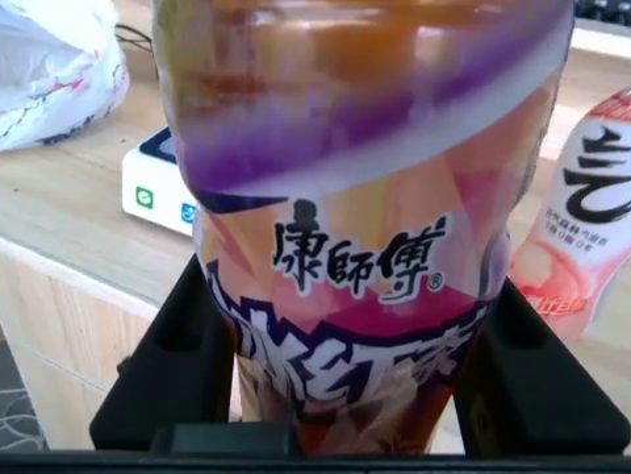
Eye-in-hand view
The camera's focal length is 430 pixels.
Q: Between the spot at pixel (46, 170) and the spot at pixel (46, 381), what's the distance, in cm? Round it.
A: 24
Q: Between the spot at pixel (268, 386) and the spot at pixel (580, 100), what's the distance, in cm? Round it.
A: 63
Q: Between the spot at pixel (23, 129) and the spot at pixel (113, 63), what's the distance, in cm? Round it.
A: 13
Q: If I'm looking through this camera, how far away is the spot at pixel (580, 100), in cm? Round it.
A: 57
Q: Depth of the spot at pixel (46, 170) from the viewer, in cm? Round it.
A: 40
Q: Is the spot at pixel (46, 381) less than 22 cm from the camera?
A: no
